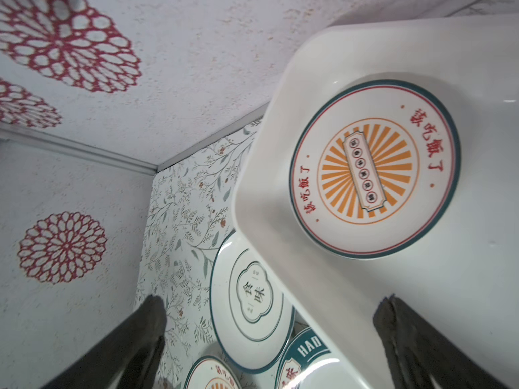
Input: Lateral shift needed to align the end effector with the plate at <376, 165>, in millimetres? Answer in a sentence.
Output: The lateral offset of the plate at <376, 165> from the gripper fingertips is 104 millimetres to the right.
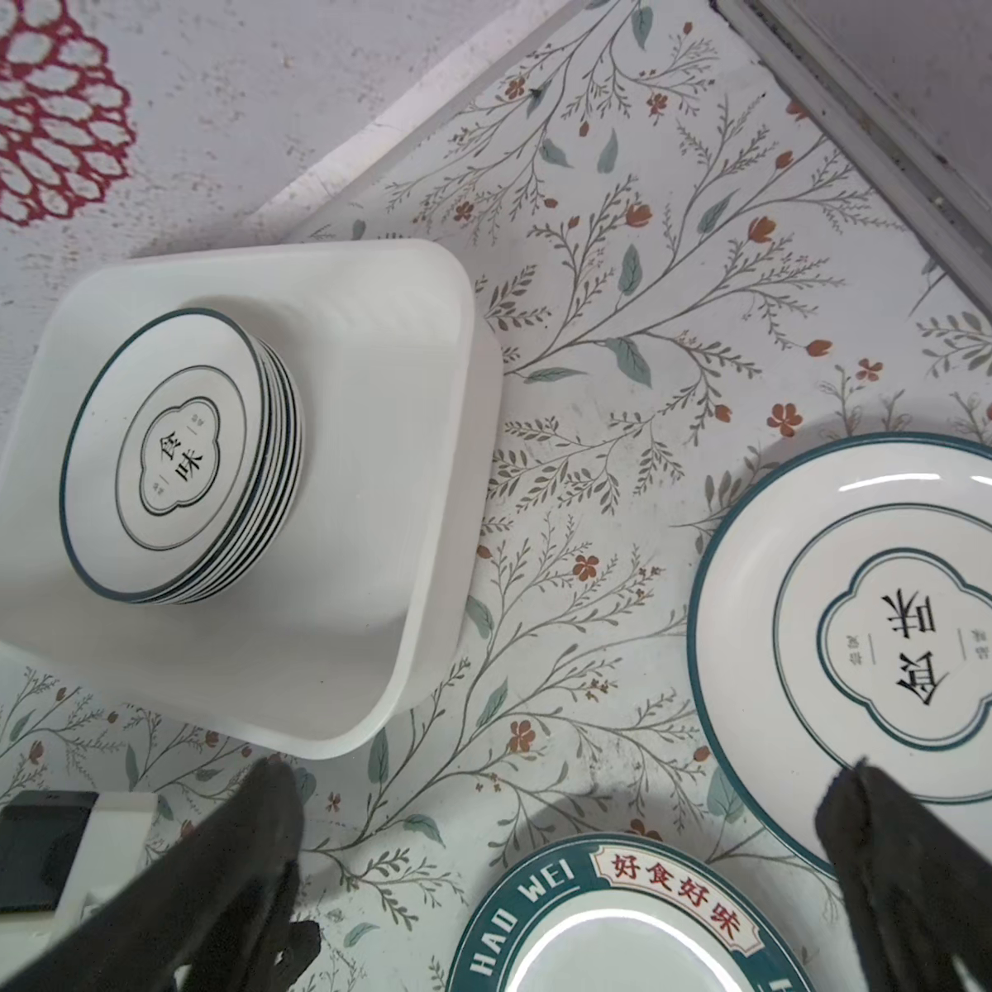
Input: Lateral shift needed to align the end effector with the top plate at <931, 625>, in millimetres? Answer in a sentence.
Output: The lateral offset of the top plate at <931, 625> from the gripper fingertips is 157 millimetres to the right.
